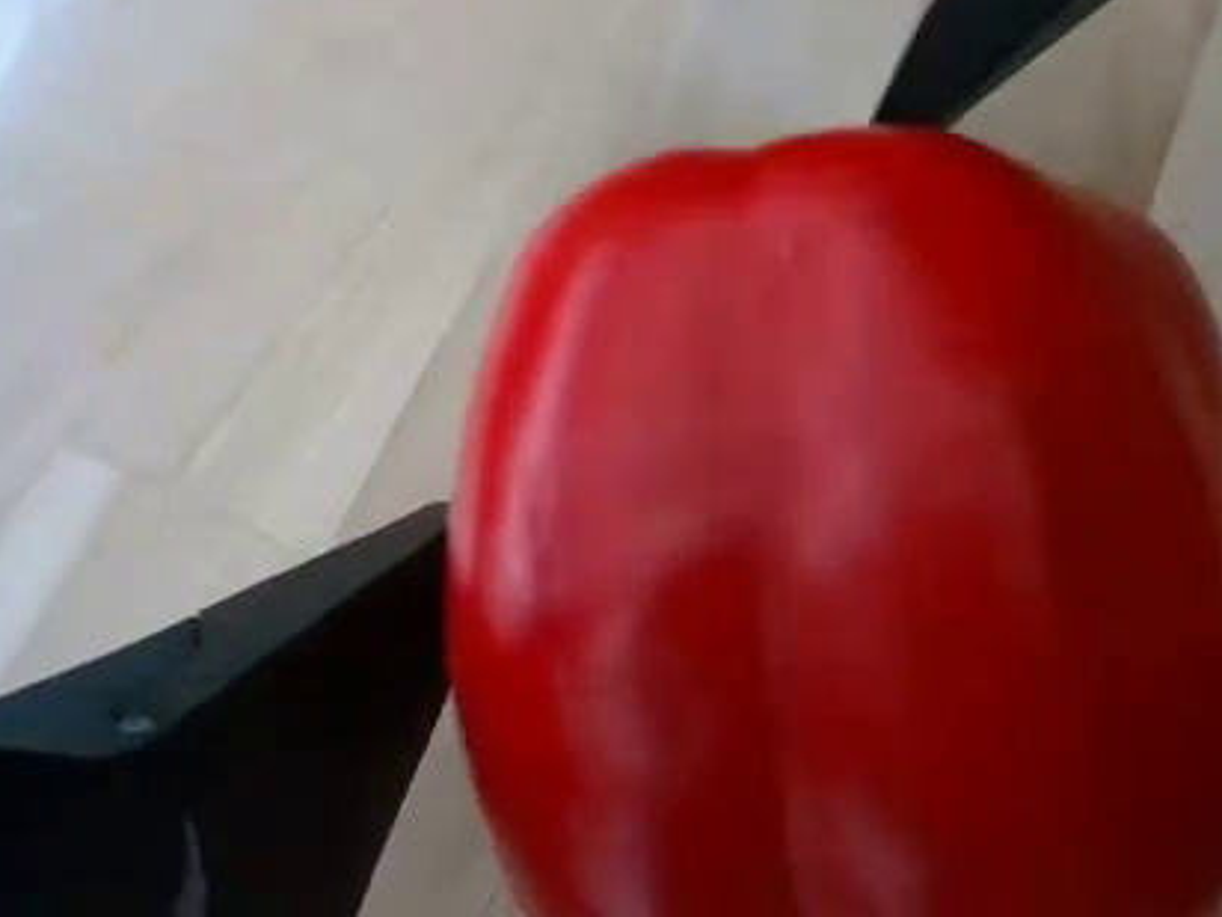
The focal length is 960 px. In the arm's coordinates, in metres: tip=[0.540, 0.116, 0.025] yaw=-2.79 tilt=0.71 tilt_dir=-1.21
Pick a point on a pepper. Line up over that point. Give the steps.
Pepper: pixel (852, 470)
Going straight down, the gripper lands at: (800, 560)
Offset right in the image ≈ 0.000 m
Offset up in the image ≈ -0.002 m
Image right, in the arm's axes = (cos(yaw), sin(yaw)) = (cos(-2.79), sin(-2.79)) = (-0.939, -0.344)
Image up, in the arm's axes = (-sin(yaw), cos(yaw)) = (0.344, -0.939)
Move = offset right × image right + offset up × image up = 0.000 × (-0.939, -0.344) + (-0.002) × (0.344, -0.939) = (-0.001, 0.002) m
New position = tip + move = (0.540, 0.116) + (-0.001, 0.002) = (0.539, 0.118) m
Distance to move = √((-0.001)² + 0.002²) = 0.002 m
Lined up before moving (within 0.02 m)? 0.002 < 0.02, so yes
